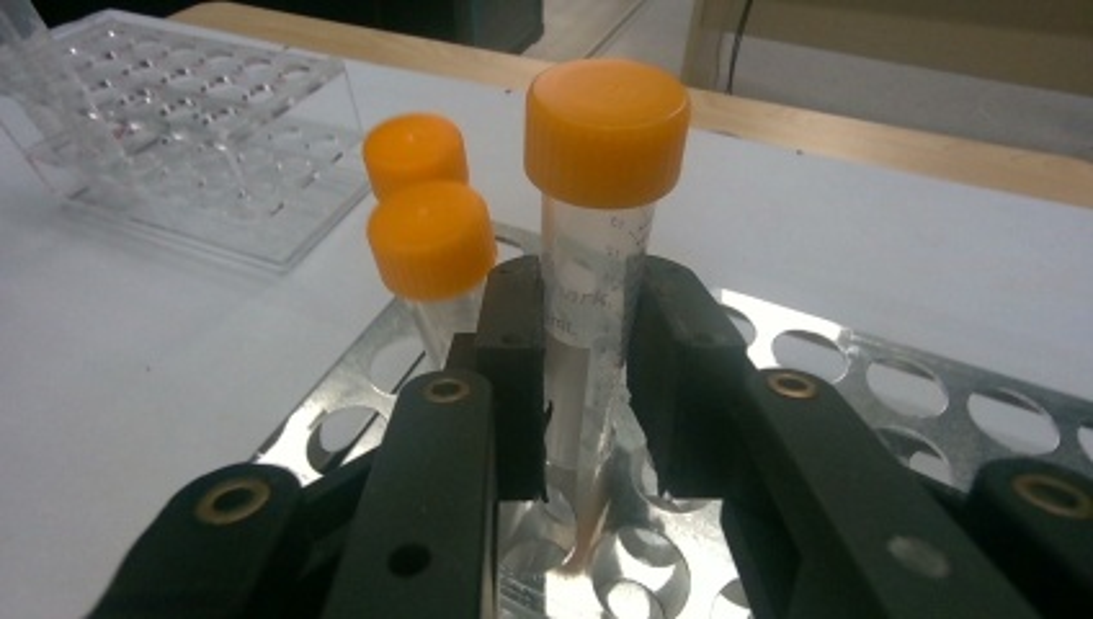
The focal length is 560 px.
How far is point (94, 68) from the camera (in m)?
0.266
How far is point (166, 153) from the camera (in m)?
0.243
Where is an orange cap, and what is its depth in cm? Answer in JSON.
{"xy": [431, 230], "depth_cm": 9.1}
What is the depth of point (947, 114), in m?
1.835
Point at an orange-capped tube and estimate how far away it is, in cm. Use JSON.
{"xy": [411, 148], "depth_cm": 11.2}
